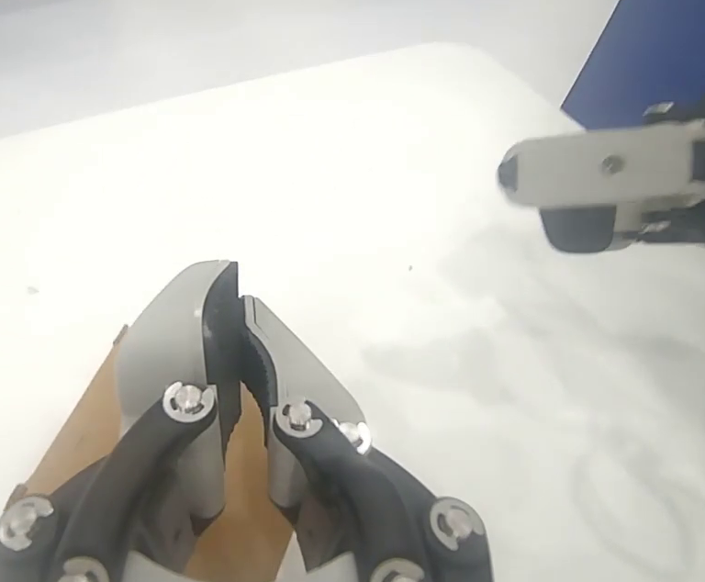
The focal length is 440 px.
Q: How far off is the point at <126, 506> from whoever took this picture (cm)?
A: 6.2
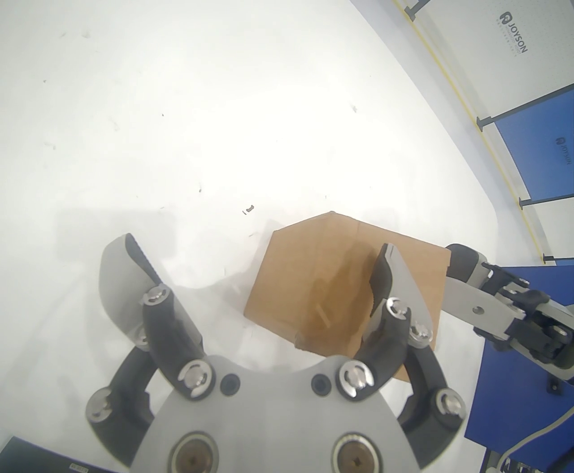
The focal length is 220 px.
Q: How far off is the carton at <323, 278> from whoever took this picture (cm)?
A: 11.6
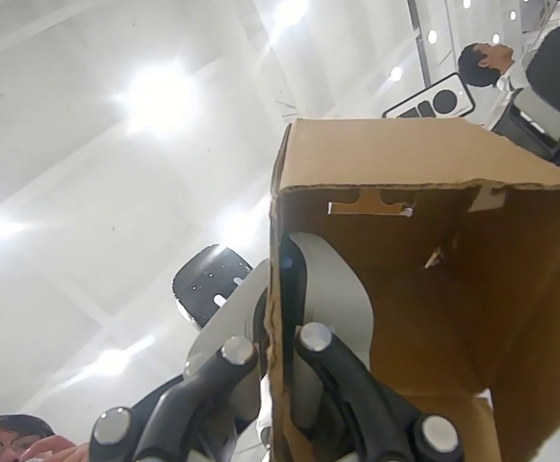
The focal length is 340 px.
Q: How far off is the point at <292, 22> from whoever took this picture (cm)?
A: 432.4
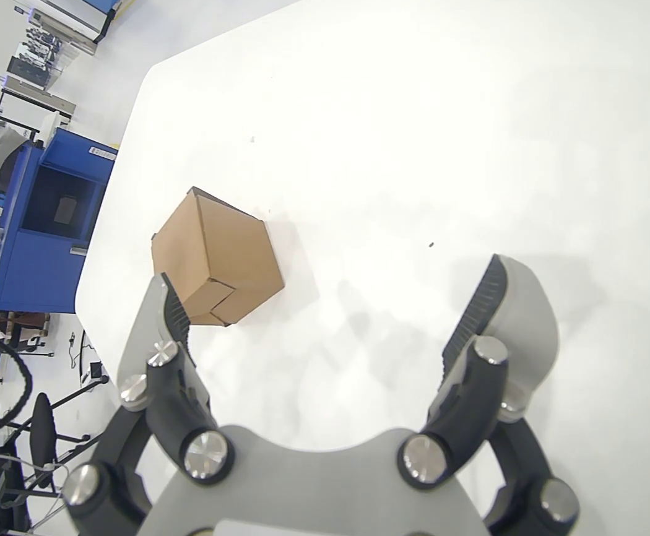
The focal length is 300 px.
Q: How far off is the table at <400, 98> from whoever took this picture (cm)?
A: 23.6
